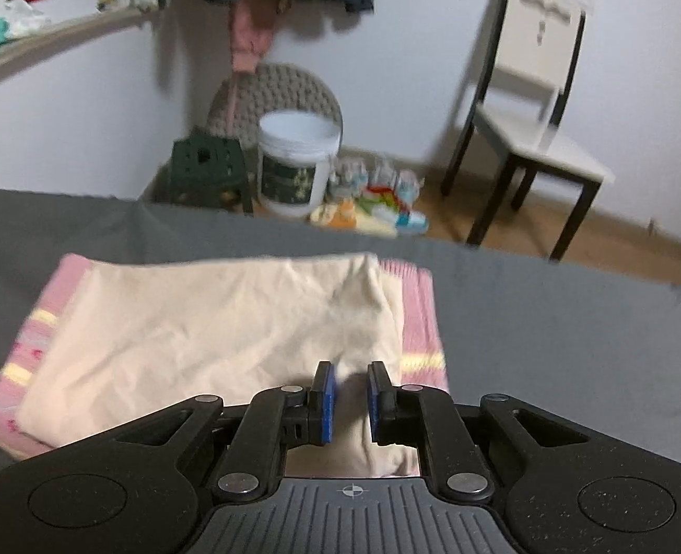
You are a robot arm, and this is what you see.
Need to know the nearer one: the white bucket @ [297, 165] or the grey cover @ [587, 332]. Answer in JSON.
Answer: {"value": "grey cover"}
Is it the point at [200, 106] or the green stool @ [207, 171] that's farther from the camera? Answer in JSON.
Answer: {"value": "point at [200, 106]"}
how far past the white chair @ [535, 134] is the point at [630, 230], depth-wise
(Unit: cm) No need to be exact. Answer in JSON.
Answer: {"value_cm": 52}
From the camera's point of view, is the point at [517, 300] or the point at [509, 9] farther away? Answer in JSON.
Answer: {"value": "point at [509, 9]"}
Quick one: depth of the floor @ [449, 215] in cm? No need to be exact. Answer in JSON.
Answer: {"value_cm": 136}
